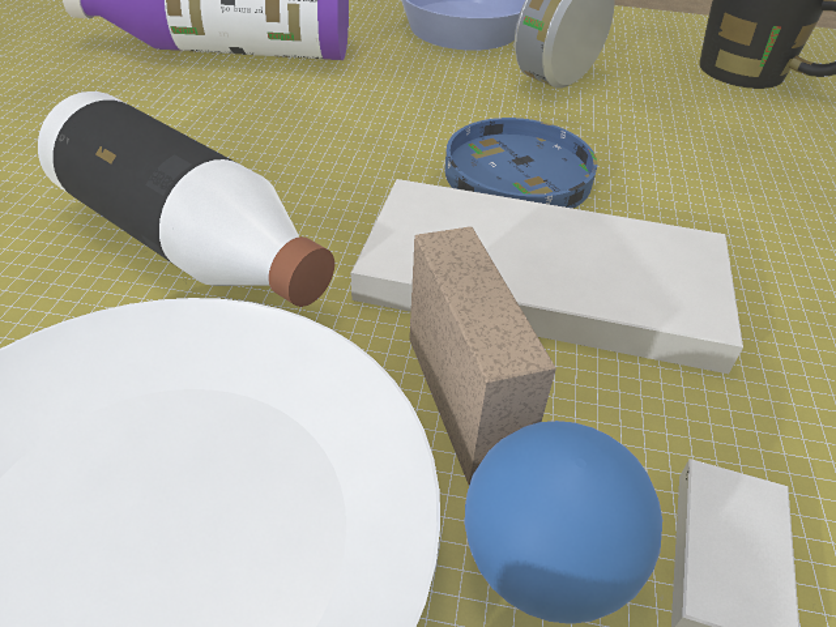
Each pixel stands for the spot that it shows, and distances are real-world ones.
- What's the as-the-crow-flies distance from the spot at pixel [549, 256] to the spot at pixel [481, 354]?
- 13.0 cm.
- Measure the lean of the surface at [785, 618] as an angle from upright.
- 90 degrees.
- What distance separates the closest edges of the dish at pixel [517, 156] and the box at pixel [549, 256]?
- 1.1 cm.
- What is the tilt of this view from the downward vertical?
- 46 degrees.
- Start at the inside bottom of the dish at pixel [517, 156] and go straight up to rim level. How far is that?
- 1.1 cm.
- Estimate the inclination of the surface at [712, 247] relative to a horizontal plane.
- 0 degrees.
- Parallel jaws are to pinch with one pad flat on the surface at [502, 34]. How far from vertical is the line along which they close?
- 69 degrees.
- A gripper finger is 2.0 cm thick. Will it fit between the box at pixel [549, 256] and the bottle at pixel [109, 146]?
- No.
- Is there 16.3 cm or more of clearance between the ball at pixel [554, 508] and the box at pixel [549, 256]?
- No.
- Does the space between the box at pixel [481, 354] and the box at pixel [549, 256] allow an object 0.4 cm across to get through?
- Yes.
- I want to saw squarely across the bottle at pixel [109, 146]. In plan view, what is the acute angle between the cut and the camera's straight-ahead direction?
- 38 degrees.
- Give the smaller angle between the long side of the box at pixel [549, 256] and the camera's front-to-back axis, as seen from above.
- 79 degrees.
